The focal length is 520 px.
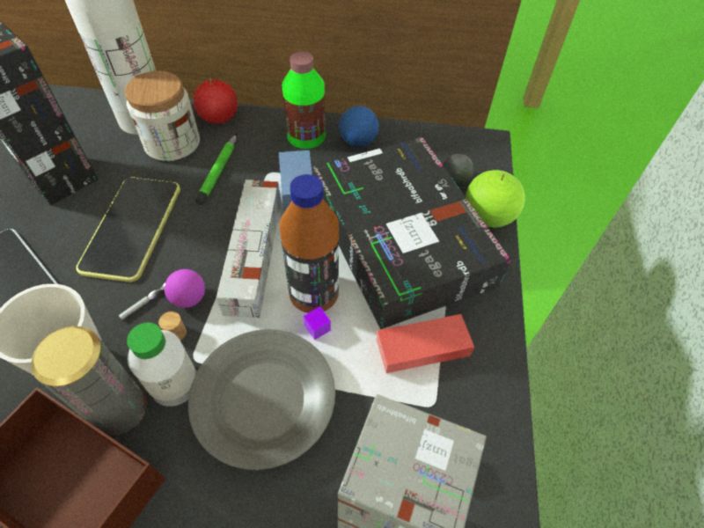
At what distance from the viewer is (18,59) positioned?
0.550 metres

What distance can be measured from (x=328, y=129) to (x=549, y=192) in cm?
138.8

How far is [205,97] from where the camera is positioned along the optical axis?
738 millimetres

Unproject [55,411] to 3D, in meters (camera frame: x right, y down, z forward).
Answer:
(-0.297, 0.147, 0.517)

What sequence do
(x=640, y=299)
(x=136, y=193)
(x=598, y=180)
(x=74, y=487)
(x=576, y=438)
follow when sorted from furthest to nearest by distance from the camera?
(x=598, y=180), (x=576, y=438), (x=640, y=299), (x=136, y=193), (x=74, y=487)

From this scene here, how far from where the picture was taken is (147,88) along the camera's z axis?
0.672 m

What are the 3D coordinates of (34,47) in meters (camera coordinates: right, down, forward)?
(-0.656, -0.447, 1.068)

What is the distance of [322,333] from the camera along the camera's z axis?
0.575 m

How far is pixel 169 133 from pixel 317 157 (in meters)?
0.203

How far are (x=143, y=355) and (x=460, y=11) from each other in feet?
2.543

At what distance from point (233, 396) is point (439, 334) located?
226 millimetres

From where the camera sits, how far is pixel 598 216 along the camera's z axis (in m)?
1.866

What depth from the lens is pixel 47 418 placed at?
0.512 metres

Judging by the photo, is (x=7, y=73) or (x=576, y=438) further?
(x=576, y=438)

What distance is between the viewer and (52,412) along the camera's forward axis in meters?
0.514

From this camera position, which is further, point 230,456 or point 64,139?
point 64,139

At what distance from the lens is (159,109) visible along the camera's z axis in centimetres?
66.3
